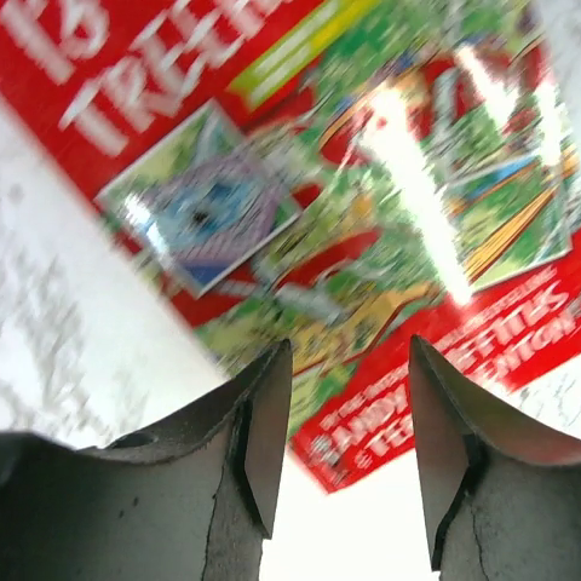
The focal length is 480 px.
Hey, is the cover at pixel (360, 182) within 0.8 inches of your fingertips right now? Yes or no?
no
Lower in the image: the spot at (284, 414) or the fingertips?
the spot at (284, 414)
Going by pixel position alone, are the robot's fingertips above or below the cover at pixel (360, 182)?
below
